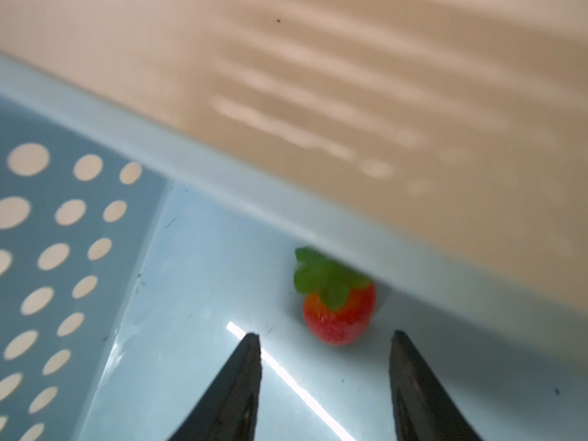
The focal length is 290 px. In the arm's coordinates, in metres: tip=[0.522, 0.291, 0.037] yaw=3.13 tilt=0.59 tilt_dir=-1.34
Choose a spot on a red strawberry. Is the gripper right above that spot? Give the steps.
Red strawberry: at (340, 303)
Where the gripper would land: (320, 342)
Gap right in the picture ≈ 0.007 m
Gap up in the picture ≈ 0.014 m
Picture right, in the arm's axes = (cos(yaw), sin(yaw)) = (cos(3.13), sin(3.13)) = (-1.000, 0.012)
Picture up, in the arm's axes = (-sin(yaw), cos(yaw)) = (-0.012, -1.000)
Move = gap right × picture right + gap up × picture up = 0.007 × (-1.000, 0.012) + 0.014 × (-0.012, -1.000) = (-0.007, -0.014) m
Goal = tip + move = (0.522, 0.291) + (-0.007, -0.014) = (0.515, 0.277) m
Length of the move = √((-0.007)² + (-0.014)²) = 0.016 m
Lined up (within 0.02 m)? 0.016 < 0.02, so yes
